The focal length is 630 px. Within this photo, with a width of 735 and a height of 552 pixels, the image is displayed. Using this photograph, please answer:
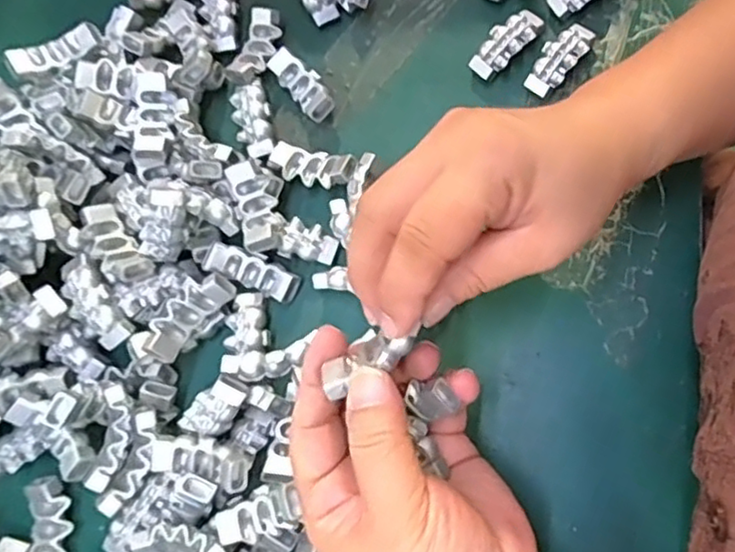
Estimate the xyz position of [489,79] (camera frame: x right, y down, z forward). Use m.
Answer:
(0.069, -0.111, 0.344)

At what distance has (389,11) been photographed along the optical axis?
0.373 m

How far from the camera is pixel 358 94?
1.203ft

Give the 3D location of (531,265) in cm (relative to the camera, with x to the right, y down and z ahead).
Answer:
(6.1, -0.4, 22.9)

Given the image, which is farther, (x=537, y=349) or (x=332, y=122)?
(x=332, y=122)

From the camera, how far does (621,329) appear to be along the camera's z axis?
0.303 meters

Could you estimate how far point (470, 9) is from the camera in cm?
35.8

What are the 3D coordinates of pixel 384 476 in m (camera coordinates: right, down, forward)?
(0.008, 0.068, 0.226)

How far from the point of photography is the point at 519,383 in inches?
12.28

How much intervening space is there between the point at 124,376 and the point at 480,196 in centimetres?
22.2

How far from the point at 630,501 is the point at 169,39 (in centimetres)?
35.4

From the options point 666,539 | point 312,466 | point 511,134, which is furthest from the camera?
point 666,539

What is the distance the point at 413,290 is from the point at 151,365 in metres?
0.181

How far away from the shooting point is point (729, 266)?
0.723ft

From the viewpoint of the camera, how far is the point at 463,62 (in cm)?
35.1

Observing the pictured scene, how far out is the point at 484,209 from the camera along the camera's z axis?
206 mm

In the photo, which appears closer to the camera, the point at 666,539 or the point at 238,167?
the point at 666,539

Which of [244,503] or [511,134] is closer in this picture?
[511,134]

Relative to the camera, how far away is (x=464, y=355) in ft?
1.055

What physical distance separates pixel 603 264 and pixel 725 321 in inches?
3.81

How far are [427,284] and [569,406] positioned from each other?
0.135m

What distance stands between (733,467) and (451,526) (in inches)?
3.87

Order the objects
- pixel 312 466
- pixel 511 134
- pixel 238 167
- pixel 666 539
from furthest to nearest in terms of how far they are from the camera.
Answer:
pixel 238 167, pixel 666 539, pixel 312 466, pixel 511 134
